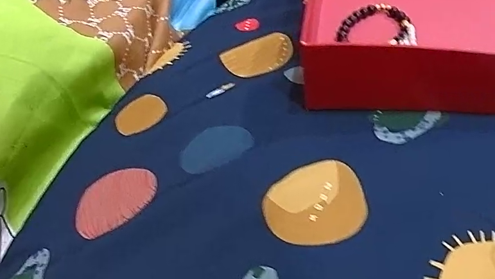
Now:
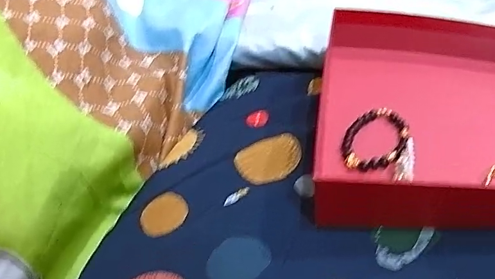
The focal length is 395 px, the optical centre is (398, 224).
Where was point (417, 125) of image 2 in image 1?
[419, 19]
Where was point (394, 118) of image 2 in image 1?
[394, 12]
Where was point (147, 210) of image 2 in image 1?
[123, 112]
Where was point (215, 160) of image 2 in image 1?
[199, 61]
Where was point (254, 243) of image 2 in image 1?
[235, 130]
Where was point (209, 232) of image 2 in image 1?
[187, 125]
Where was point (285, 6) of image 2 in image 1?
out of view
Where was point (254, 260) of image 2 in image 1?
[233, 145]
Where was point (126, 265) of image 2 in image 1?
[95, 167]
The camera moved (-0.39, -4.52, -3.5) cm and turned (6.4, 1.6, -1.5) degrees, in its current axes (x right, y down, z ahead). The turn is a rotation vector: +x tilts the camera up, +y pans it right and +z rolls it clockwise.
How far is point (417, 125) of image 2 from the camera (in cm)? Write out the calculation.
Same point in image 1: (419, 19)
Lens distortion: too large to triangulate
Depth by eye ≈ 34.1 cm
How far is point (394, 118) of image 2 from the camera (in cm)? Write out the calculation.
Same point in image 1: (394, 12)
Lens distortion: too large to triangulate
Depth by eye ≈ 33.6 cm
